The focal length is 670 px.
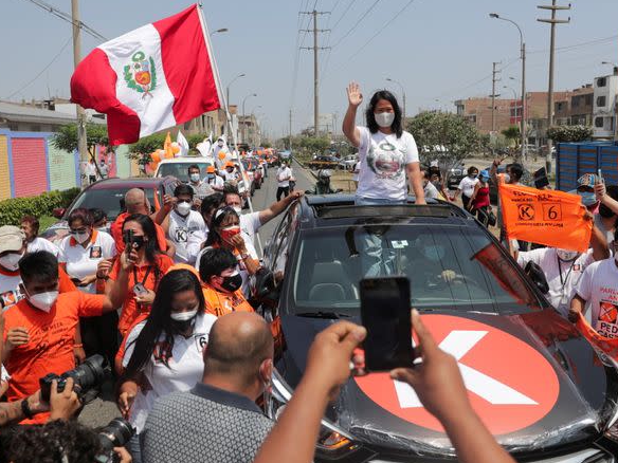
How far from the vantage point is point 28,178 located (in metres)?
24.2

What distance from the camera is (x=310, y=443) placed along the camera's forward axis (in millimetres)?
1344

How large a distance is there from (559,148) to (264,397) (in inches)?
811

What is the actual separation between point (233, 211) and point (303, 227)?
1210 mm

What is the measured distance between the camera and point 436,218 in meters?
4.90

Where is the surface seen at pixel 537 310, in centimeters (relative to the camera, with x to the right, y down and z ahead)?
(139, 48, 412)

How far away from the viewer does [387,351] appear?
1405 millimetres

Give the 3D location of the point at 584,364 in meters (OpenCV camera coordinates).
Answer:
(1.43, 0.69, 3.52)

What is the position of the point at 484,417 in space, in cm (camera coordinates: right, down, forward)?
(78, 82, 300)

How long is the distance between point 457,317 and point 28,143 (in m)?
23.4

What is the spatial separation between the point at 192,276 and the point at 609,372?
2.21m

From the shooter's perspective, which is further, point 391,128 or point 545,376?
point 391,128

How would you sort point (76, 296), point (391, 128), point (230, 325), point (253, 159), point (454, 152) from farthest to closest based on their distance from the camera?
point (253, 159) → point (454, 152) → point (391, 128) → point (76, 296) → point (230, 325)

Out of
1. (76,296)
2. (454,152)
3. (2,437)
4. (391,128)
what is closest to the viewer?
(2,437)

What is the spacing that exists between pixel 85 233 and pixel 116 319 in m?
1.10

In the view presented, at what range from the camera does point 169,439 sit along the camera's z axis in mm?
1796

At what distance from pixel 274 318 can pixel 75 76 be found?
13.8ft

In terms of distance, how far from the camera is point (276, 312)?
4.14 meters

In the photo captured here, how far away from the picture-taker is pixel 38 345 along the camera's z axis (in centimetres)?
372

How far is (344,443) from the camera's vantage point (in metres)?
2.99

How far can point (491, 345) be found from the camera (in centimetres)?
358

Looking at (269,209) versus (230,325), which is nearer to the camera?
(230,325)

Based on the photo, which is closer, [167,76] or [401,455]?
[401,455]
